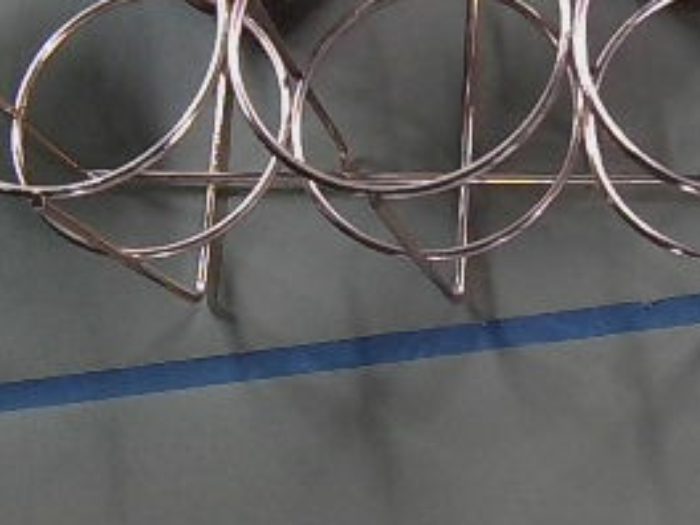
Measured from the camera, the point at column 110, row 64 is 46 centimetres away.
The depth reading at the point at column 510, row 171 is 41 centimetres.
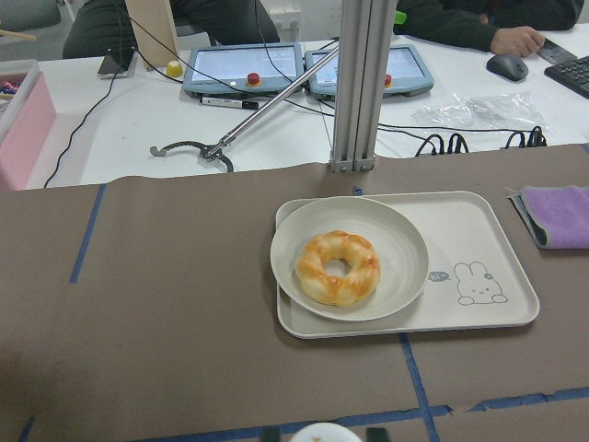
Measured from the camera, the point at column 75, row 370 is 47 centimetres away.
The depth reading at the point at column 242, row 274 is 55 centimetres.
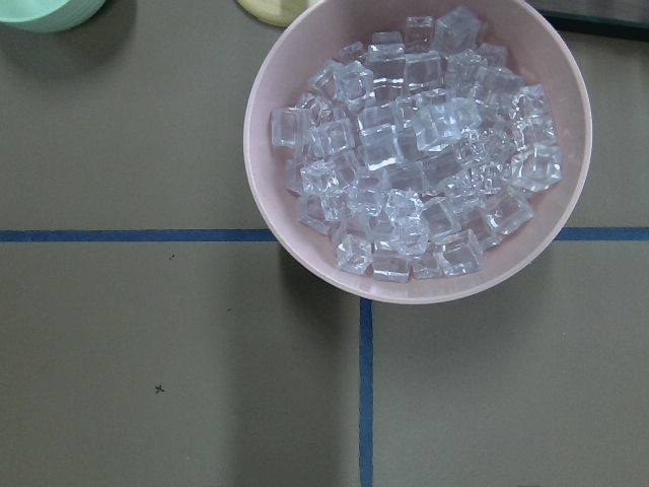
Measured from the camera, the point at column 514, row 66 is 31 centimetres away.
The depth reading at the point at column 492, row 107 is 30 centimetres.
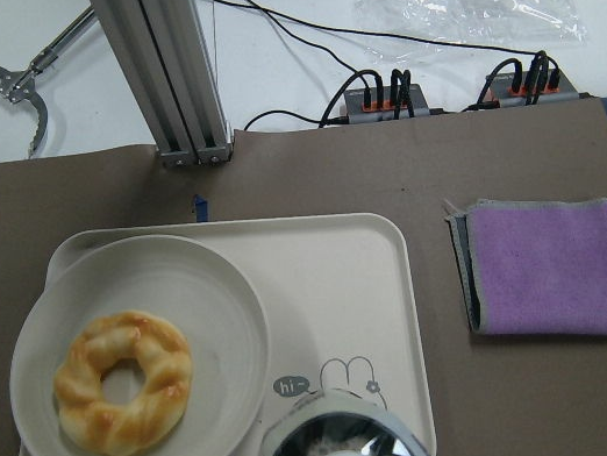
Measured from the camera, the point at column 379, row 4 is 74 centimetres away.
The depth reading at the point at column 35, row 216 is 50 centimetres.
